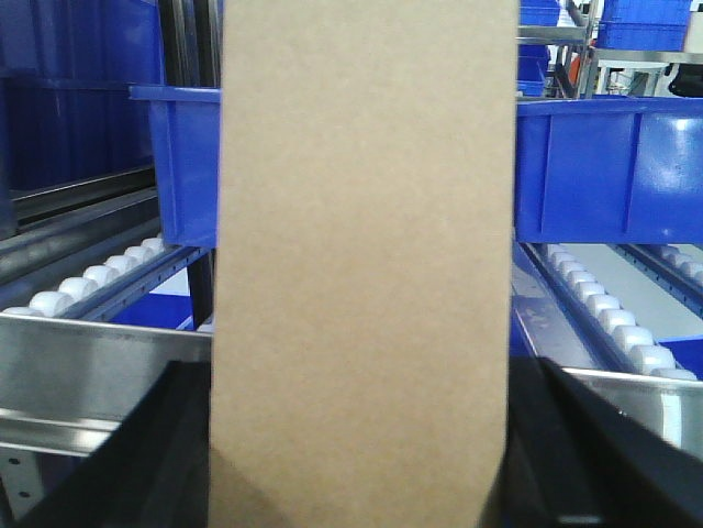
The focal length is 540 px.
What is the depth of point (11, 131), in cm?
76.8
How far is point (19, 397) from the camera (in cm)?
37.7
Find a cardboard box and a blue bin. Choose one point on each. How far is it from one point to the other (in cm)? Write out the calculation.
Cardboard box: pixel (369, 242), depth ≈ 8.8 cm
Blue bin: pixel (181, 166), depth ≈ 59.7 cm
Difference in the image plane ≈ 20.8 cm
Depth difference = 59.7 − 8.8 = 50.9 cm
Total distance = √(difference in the image plane² + depth difference²) = √(20.8² + 50.9²) = 55.0 cm
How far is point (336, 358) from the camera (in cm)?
8.9
